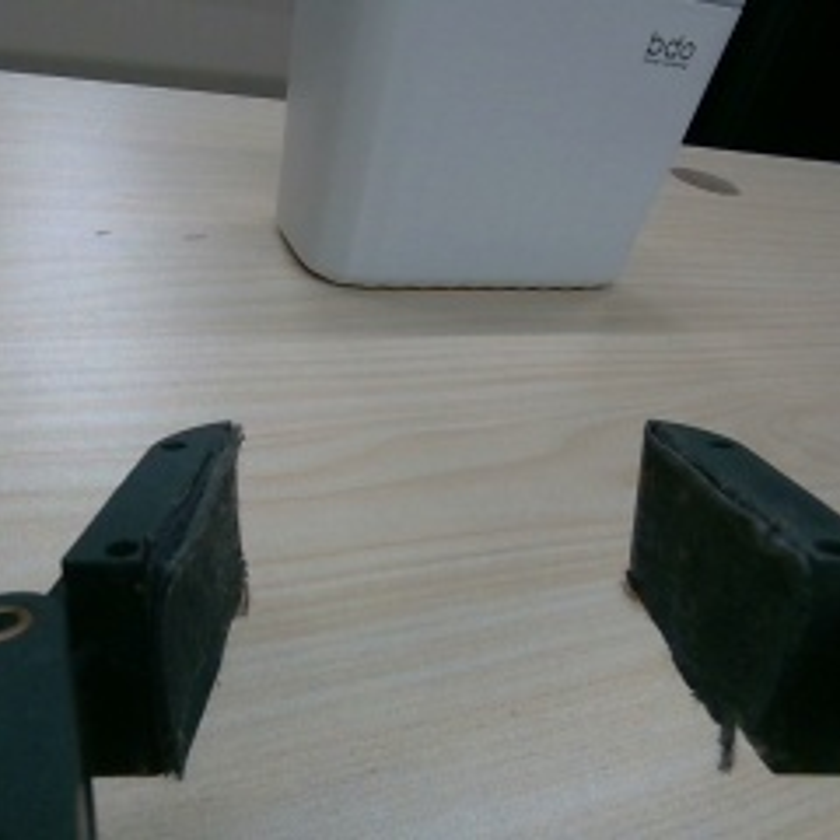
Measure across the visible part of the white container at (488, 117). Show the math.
Physical span ~ 14.6 cm
Edges: (285, 143), (680, 143)
Apparent span = 680 - 285 = 395 px
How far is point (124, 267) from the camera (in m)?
0.26
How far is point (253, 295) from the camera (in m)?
0.26
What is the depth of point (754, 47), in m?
1.30
